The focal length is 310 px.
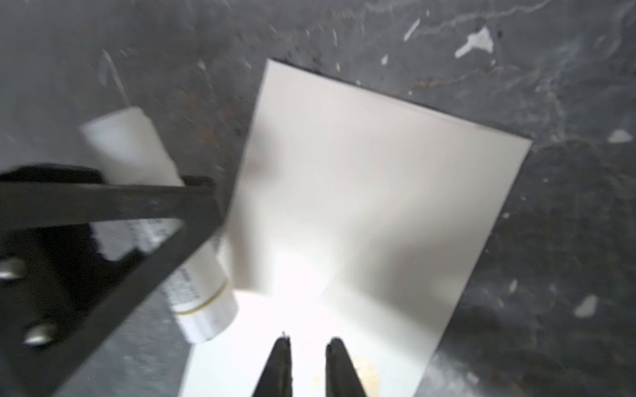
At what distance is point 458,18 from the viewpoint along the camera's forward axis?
10.2 cm

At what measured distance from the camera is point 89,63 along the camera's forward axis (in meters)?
0.238

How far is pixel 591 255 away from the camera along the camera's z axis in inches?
3.57

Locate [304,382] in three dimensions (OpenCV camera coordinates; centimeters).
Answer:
(-0.6, 7.6, 14.2)

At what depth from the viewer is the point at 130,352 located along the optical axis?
224 millimetres

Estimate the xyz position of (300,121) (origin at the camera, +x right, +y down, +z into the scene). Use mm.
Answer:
(-8, -33, 136)

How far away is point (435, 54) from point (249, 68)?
89 mm

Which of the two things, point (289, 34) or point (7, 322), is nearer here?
point (7, 322)

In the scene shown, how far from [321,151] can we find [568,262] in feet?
0.293

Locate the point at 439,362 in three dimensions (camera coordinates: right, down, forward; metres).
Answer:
(0.043, 0.054, 0.114)

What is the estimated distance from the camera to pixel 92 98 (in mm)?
239

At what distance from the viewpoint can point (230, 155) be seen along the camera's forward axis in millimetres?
162

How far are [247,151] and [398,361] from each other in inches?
4.27

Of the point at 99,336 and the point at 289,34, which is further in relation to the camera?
the point at 289,34

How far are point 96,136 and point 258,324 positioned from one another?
10.5 centimetres

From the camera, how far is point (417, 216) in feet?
0.371

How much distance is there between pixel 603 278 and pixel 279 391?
0.092 metres

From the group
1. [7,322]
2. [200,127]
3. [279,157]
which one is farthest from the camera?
[200,127]

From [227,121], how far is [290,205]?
0.058 meters

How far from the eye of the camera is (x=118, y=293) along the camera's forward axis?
107 mm

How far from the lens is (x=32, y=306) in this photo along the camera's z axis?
3.68 inches

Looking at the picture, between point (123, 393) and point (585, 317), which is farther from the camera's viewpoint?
point (123, 393)

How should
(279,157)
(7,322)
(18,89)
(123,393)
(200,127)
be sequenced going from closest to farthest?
(7,322) → (279,157) → (200,127) → (123,393) → (18,89)
